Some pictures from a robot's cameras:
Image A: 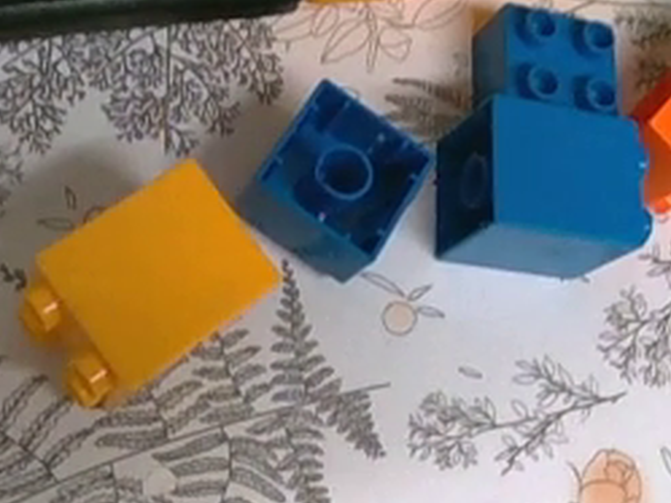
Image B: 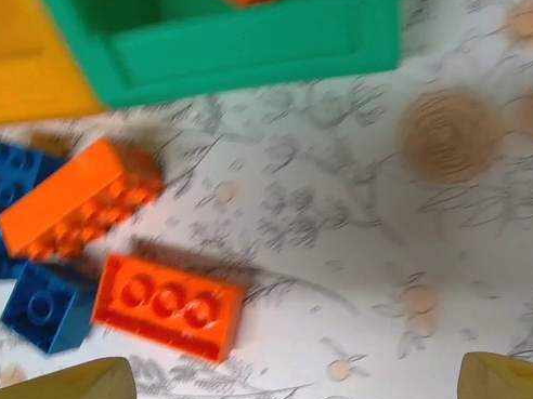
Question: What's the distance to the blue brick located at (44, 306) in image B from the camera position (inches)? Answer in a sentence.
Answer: The blue brick located at (44, 306) in image B has a depth from the camera of 7.4 inches.

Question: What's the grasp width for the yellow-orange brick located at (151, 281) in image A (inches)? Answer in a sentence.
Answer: The yellow-orange brick located at (151, 281) in image A is roughly 1.7 inches across.

